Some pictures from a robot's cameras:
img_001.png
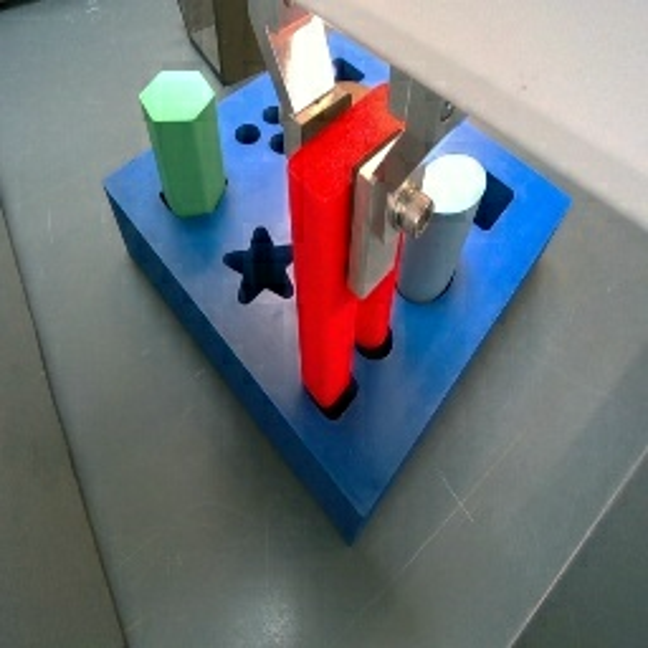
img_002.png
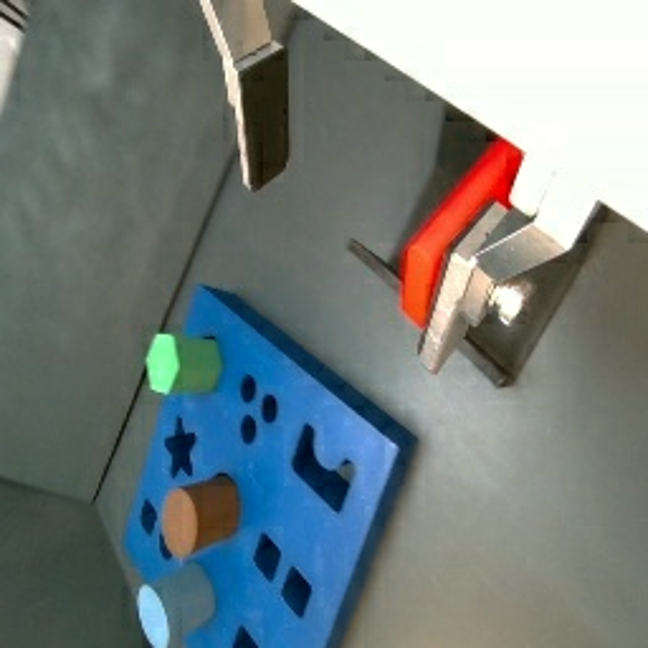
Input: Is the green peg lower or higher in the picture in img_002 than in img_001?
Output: lower
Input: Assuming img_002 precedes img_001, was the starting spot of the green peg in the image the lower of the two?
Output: yes
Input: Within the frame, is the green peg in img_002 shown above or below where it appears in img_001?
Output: below
